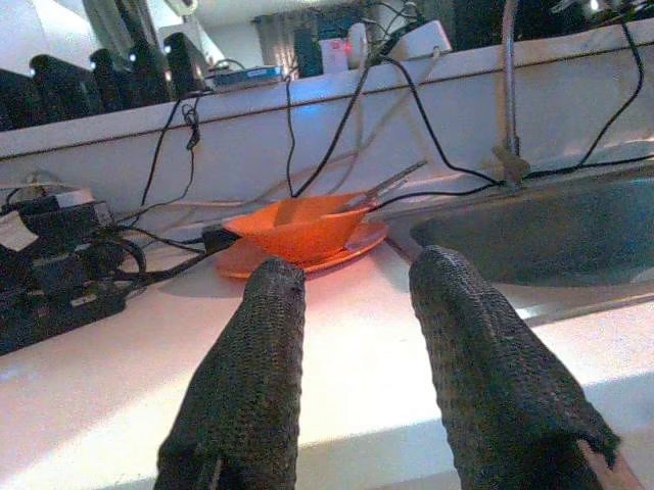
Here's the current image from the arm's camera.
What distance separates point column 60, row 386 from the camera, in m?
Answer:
Approx. 0.317 metres
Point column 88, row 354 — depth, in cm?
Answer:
Approx. 36.6 centimetres
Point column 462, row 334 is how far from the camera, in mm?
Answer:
Approx. 71 millimetres
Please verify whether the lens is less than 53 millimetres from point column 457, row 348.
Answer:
No
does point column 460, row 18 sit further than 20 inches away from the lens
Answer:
Yes
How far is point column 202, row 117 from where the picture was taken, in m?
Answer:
Approx. 0.647 metres
